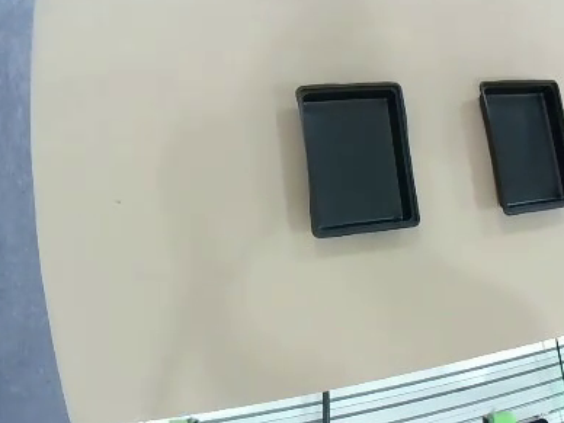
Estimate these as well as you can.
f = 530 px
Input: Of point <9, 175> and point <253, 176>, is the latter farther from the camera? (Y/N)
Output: N
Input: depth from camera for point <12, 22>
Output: 5 feet
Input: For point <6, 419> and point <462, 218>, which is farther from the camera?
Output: point <6, 419>
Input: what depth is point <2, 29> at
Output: 5 feet
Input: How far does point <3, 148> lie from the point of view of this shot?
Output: 5 feet
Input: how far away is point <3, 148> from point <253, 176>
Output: 4 feet
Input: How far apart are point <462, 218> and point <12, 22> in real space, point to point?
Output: 5 feet
